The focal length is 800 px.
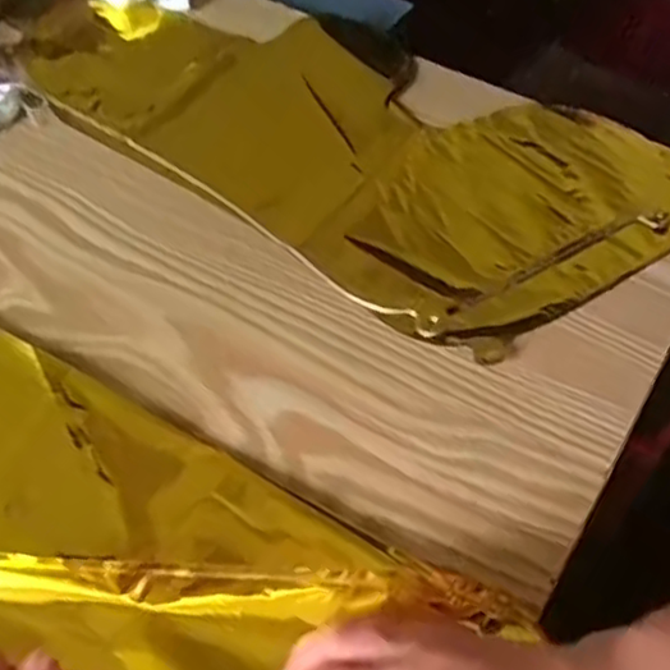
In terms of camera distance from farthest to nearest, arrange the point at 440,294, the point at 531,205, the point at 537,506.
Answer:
1. the point at 531,205
2. the point at 440,294
3. the point at 537,506

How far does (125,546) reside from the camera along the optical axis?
33.1 cm

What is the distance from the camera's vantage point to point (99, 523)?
1.108ft

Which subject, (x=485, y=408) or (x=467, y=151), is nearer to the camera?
(x=485, y=408)

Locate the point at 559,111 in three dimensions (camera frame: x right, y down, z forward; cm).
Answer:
(14.5, -14.4, 51.4)

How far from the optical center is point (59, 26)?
0.60 meters

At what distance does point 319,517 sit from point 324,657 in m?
0.09

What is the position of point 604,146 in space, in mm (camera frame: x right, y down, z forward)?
(165, -115, 485)

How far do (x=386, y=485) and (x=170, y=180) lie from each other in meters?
0.23

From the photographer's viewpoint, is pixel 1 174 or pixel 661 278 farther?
pixel 1 174

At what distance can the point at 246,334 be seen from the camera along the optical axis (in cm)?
40.9

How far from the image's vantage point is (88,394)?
381mm

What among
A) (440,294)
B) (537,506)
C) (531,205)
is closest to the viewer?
(537,506)

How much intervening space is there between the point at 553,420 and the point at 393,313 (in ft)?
0.32

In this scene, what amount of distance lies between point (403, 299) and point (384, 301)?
0.033 feet

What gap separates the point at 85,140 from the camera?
501mm

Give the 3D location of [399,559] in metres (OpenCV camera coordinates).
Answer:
(0.027, 0.092, 0.328)

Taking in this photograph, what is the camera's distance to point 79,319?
41.7 cm

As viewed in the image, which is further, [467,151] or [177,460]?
[467,151]

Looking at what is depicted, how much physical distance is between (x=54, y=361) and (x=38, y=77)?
0.24 meters

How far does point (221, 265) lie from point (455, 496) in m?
0.18

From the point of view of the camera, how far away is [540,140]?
0.49 m

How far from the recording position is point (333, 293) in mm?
425
